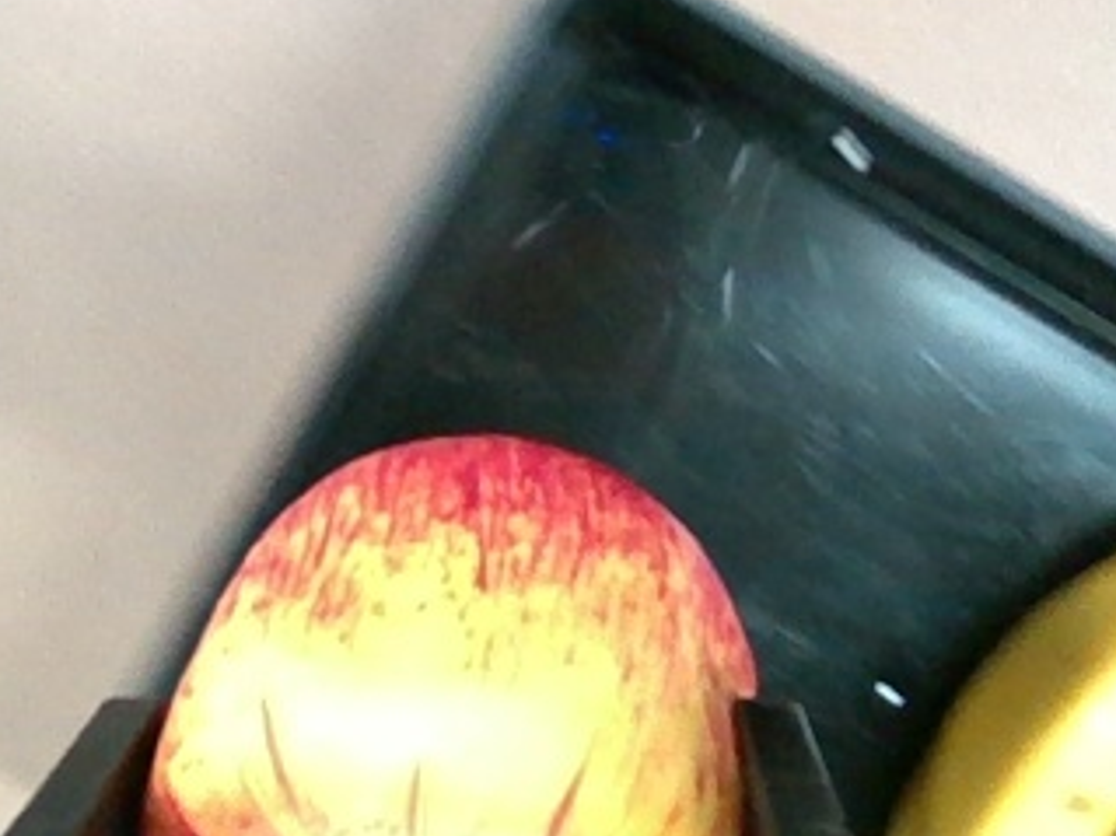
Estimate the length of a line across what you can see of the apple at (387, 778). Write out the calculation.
Real size ≈ 6.0 cm
Endpoints: (148, 778), (739, 778)
Size in the image = 739 - 148 = 591 px
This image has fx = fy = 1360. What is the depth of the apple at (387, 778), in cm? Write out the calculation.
Distance from the camera = focal length · real size / size in the image = 1360 · 6.0 / 591 = 13.8 cm
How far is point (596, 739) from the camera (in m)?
0.129
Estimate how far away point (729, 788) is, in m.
0.138
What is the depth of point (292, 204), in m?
0.340
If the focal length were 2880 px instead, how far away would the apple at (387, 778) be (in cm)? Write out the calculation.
Distance from the camera = focal length · real size / size in the image = 2880 · 6.0 / 591 = 29.2 cm
